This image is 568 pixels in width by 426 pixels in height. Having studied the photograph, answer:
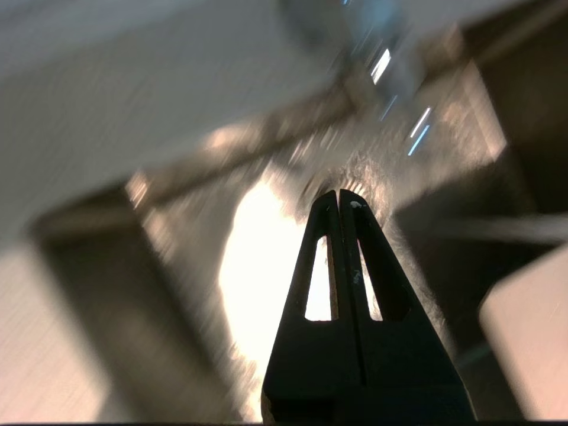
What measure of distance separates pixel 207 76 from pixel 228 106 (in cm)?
2.8

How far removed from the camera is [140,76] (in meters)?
0.309

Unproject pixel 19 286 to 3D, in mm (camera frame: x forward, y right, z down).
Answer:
(310, -204, 57)

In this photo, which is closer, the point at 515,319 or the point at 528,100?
the point at 515,319

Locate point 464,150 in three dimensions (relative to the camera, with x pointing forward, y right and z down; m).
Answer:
(0.505, 0.244, -0.084)

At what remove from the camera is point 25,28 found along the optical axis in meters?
0.270

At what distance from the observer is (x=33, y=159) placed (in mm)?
309

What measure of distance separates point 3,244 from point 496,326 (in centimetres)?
39.4

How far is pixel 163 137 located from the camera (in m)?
0.315

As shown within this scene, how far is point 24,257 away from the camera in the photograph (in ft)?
1.020

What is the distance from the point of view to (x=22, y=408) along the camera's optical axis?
31.4 centimetres

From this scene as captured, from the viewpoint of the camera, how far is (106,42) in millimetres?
305

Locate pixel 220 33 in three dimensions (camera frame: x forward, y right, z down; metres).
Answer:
(0.309, -0.049, -0.141)

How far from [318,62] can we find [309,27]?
0.028 metres

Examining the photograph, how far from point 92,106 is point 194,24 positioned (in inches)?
4.01

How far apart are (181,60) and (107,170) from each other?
0.105 metres

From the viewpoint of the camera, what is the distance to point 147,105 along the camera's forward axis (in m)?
0.312

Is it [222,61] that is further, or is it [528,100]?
[528,100]

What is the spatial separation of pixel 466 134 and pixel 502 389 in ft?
1.056

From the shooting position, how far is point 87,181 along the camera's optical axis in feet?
1.032

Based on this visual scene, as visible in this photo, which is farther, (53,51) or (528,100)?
(528,100)
